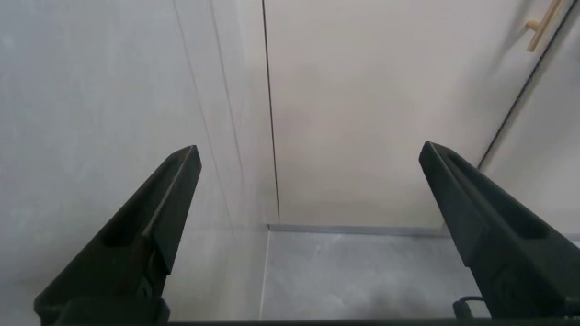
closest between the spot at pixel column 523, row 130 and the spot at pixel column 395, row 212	The spot at pixel column 523, row 130.
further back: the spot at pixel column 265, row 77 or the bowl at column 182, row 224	Can't see any bowl.
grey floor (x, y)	column 364, row 274
